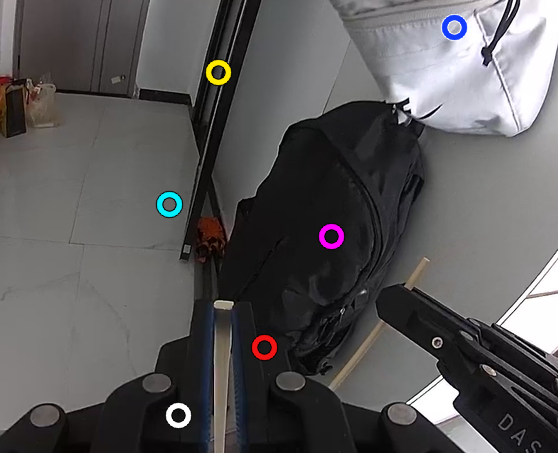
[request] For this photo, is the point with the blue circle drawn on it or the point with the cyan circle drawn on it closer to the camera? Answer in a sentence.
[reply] Between the point with the blue circle drawn on it and the point with the cyan circle drawn on it, the one that comes first in depth is the point with the blue circle drawn on it.
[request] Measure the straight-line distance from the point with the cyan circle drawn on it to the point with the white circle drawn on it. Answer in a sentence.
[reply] The actual distance between the point with the cyan circle drawn on it and the point with the white circle drawn on it is close to 53.8 inches.
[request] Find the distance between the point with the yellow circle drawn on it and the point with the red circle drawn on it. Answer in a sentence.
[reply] In the real scene, the point with the yellow circle drawn on it and the point with the red circle drawn on it are separated by 75.5 inches, point to point.
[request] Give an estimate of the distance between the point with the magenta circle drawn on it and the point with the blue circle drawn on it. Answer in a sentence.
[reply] The estimated distance from the point with the blue circle drawn on it to the point with the magenta circle drawn on it is 10.5 inches.
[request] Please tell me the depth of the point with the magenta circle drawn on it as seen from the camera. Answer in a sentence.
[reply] The point with the magenta circle drawn on it lies at roughly 16.5 inches from the camera.
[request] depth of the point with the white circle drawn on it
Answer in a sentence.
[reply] The point with the white circle drawn on it lies at roughly 2.7 inches from the camera.
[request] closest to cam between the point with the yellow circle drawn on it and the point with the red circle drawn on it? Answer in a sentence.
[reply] Of the point with the yellow circle drawn on it and the point with the red circle drawn on it, nearest the camera position is the point with the red circle drawn on it.
